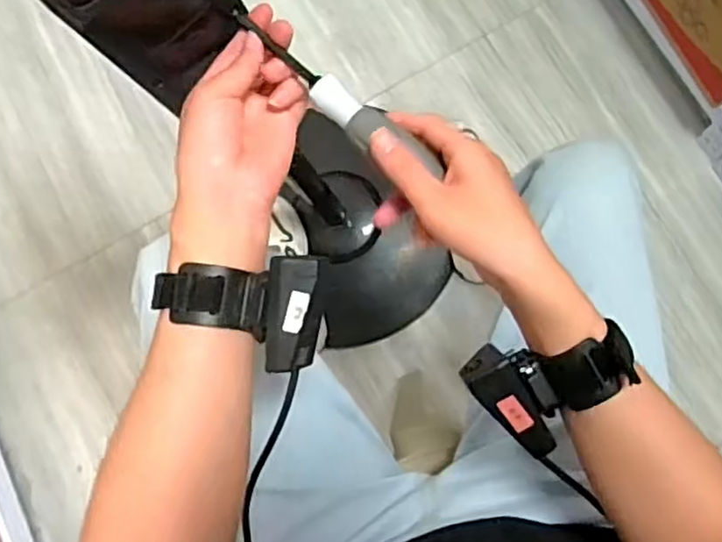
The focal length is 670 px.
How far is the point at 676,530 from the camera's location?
0.382 m

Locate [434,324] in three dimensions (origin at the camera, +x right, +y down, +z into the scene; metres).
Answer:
(0.127, 0.087, 1.150)

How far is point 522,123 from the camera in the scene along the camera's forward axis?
46.30 inches

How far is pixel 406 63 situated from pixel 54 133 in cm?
65.9

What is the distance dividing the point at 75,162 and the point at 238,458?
3.406 ft

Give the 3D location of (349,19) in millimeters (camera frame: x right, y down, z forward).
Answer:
(-23, -485, 1268)

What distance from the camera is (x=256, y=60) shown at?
45.1 centimetres

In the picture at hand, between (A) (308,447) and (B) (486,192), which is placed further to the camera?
(A) (308,447)

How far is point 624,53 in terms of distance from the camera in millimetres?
1181

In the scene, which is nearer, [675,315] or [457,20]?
[675,315]

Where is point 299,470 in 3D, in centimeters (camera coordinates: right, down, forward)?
(-4.8, 16.3, 59.7)

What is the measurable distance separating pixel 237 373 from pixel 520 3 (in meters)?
1.069

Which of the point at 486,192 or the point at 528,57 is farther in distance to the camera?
the point at 528,57

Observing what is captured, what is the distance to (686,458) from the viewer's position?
0.380 meters

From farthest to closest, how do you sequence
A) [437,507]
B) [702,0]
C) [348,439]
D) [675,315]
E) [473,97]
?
[473,97], [675,315], [702,0], [348,439], [437,507]

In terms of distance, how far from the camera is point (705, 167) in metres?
1.136

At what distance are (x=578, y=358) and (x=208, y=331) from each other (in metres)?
0.219

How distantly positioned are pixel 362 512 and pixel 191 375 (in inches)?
9.25

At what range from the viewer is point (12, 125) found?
130.1cm

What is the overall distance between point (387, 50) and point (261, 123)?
2.803 feet

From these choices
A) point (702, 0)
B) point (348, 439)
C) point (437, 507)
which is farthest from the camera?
point (702, 0)

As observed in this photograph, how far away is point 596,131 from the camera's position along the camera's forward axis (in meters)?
1.122

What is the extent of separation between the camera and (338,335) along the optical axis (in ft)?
3.852
